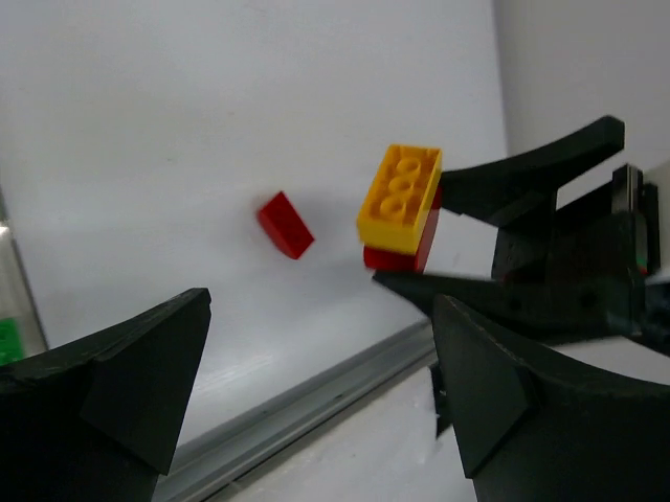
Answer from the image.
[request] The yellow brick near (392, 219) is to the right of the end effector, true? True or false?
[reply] True.
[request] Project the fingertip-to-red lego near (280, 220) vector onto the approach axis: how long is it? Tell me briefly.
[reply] 194 mm or so.
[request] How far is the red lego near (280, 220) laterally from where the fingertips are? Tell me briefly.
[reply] 48 mm to the left, more or less.
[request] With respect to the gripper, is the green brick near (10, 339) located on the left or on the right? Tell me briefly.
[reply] Going by the photo, left.
